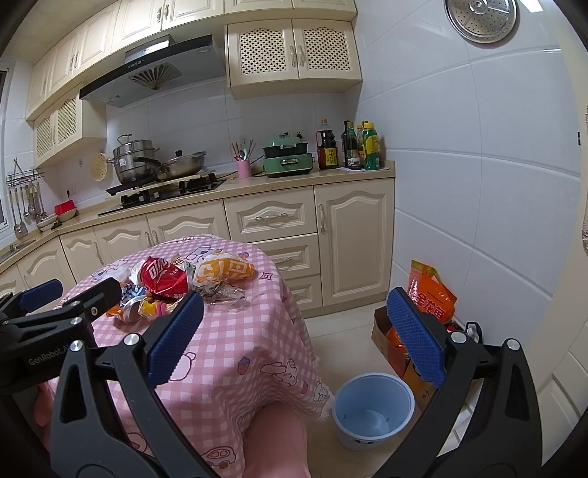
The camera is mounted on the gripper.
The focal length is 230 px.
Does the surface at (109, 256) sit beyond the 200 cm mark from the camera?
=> no
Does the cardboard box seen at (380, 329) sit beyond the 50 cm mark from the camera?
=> yes
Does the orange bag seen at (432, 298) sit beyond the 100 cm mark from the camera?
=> no
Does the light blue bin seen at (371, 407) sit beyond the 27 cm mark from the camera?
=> yes
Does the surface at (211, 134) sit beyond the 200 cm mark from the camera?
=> no
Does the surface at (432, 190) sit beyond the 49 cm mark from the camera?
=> yes
